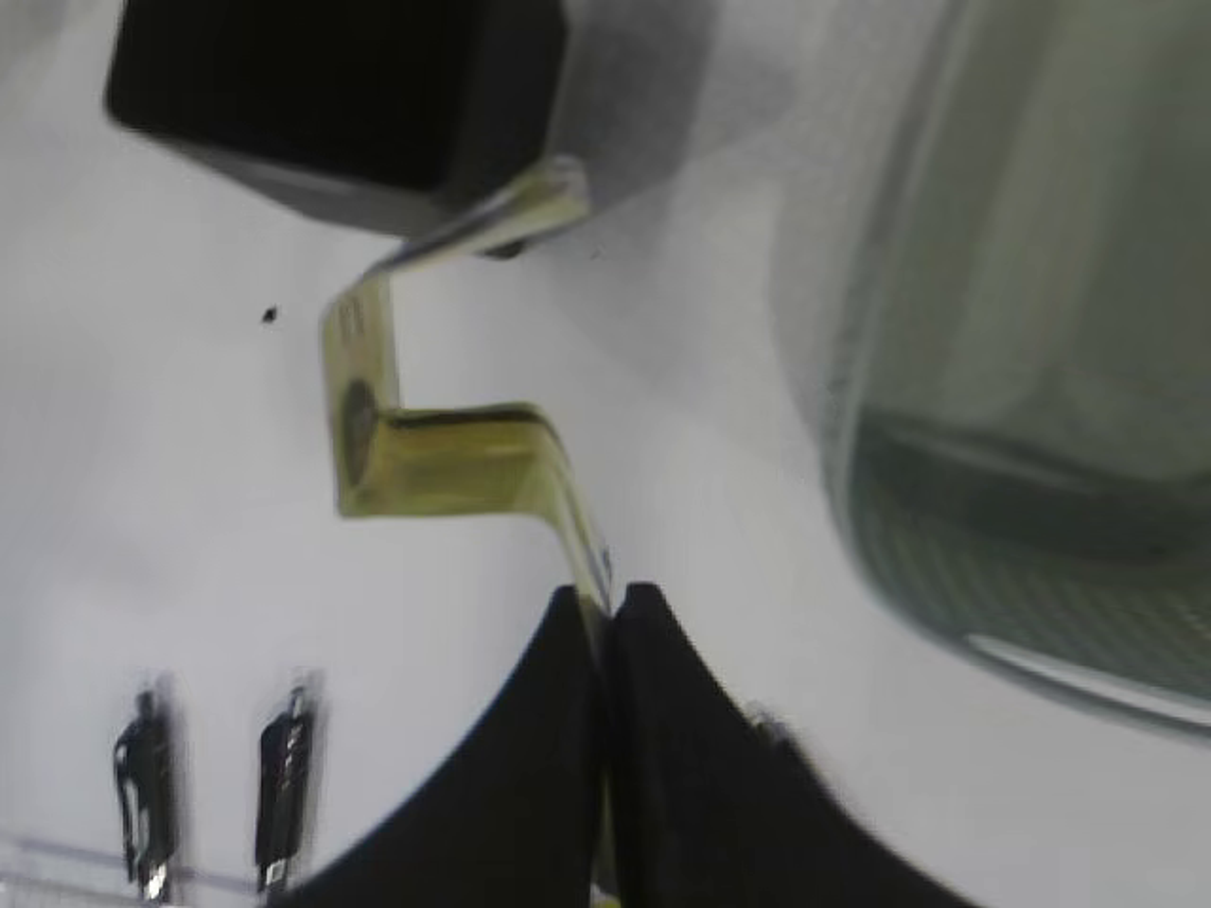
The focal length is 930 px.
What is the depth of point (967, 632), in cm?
28.2
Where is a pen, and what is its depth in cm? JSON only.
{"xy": [144, 746], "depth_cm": 29.3}
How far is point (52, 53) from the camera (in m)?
0.29
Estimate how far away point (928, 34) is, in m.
0.27
